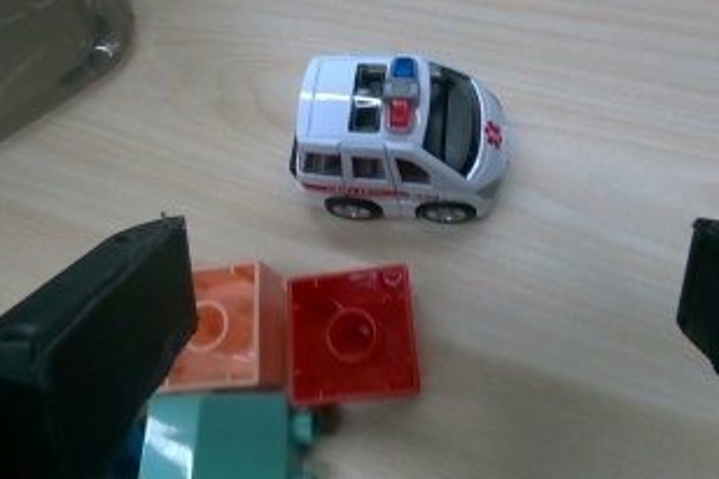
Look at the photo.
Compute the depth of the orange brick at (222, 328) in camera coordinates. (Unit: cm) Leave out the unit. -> 13.1
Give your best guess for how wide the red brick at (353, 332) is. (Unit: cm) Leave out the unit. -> 3.1
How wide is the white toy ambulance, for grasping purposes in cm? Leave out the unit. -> 6.1
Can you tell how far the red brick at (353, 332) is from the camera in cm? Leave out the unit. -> 13.1
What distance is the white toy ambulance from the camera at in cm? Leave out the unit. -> 12.8
